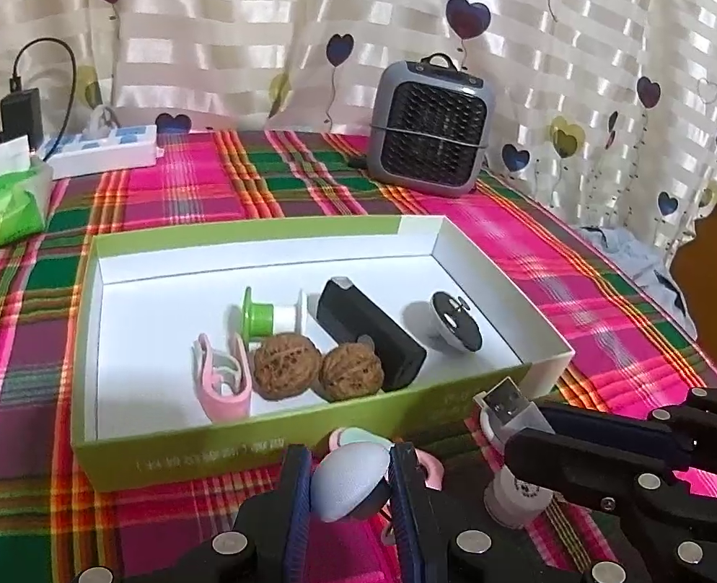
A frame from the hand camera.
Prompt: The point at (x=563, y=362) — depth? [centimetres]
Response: The camera is 22.5 cm from the point at (x=563, y=362).

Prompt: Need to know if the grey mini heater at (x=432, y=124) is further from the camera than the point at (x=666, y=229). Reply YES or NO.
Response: NO

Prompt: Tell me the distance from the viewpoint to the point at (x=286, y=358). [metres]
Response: Roughly 0.192 m from the viewpoint.

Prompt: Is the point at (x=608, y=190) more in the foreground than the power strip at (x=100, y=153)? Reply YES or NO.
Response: NO

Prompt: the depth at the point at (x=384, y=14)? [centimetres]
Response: The depth is 49.4 cm.

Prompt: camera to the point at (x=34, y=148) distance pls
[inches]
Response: 14.4 in or so.

